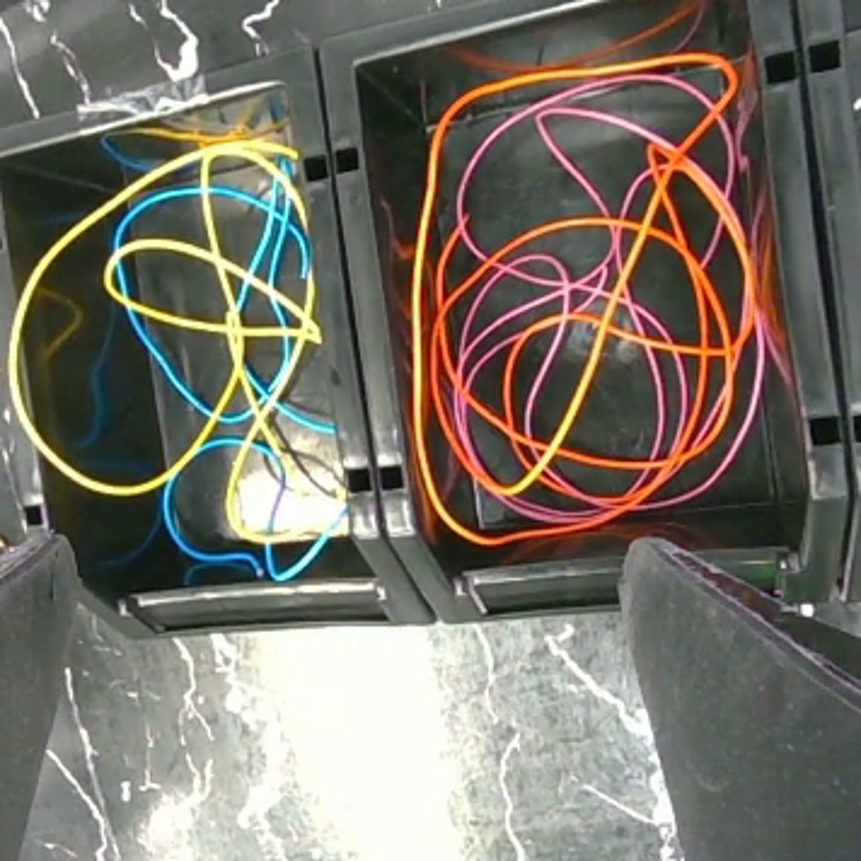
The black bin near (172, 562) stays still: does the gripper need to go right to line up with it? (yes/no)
No

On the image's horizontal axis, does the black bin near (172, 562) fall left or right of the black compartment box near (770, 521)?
Left

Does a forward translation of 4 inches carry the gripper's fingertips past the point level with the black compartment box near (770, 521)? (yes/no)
Yes

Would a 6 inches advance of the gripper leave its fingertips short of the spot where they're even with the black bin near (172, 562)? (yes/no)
No

